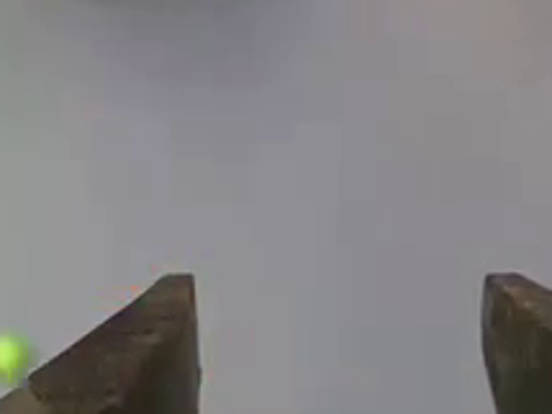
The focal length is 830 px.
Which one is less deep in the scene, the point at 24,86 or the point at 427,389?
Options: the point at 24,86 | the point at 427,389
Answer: the point at 427,389
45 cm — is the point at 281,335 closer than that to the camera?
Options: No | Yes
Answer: Yes
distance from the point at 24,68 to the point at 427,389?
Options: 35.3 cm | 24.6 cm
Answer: 24.6 cm
